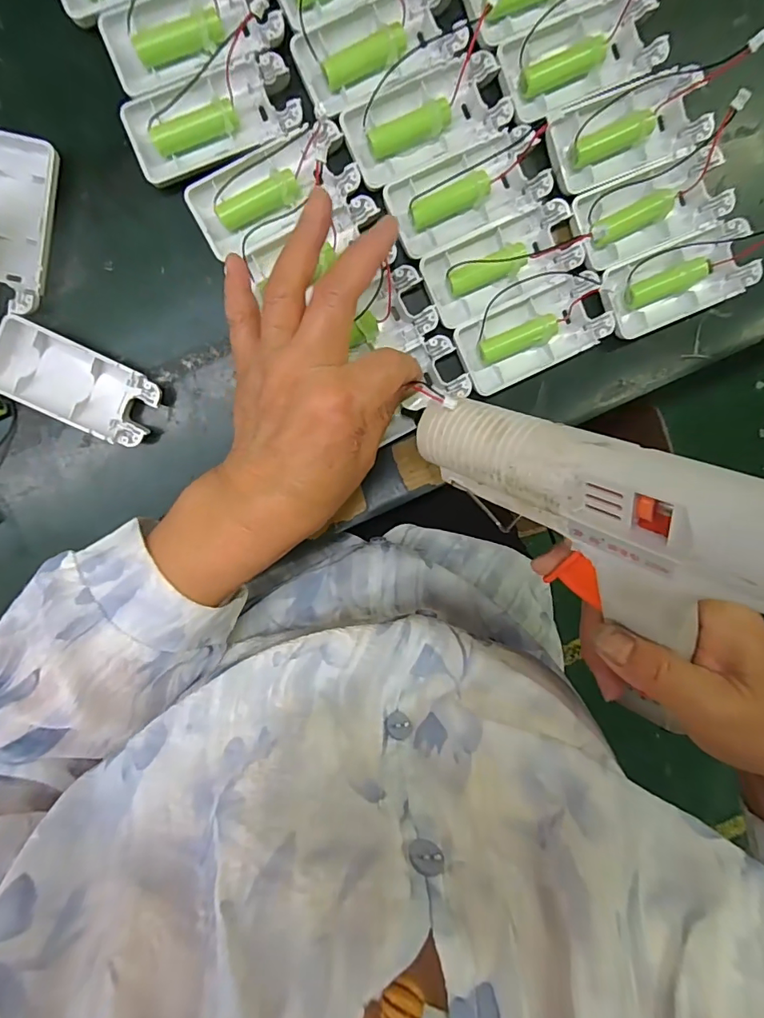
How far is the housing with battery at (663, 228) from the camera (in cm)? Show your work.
Endpoints: (585, 249), (732, 189)
Real size ≈ 9.4 cm
Size in pixels = √((732 − 585)² + (249 − 189)²) = 159 px
Focal length ≈ 480 px
Distance = focal length × real size / size in pixels = 480 × 9.4 / 159 = 28.4 cm
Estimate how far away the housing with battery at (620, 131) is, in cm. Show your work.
Endpoints: (546, 140), (704, 80)
Real size ≈ 9.9 cm
Size in pixels = √((704 − 546)² + (140 − 80)²) = 169 px
Distance = focal length × real size / size in pixels = 480 × 9.9 / 169 = 28.1 cm
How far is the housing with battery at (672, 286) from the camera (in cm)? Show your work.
Endpoints: (602, 297), (752, 233)
Real size ≈ 10.0 cm
Size in pixels = √((752 − 602)² + (297 − 233)²) = 163 px
Distance = focal length × real size / size in pixels = 480 × 10.0 / 163 = 29.4 cm
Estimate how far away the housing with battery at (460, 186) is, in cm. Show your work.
Endpoints: (390, 211), (539, 140)
Real size ≈ 9.8 cm
Size in pixels = √((539 − 390)² + (211 − 140)²) = 165 px
Distance = focal length × real size / size in pixels = 480 × 9.8 / 165 = 28.5 cm
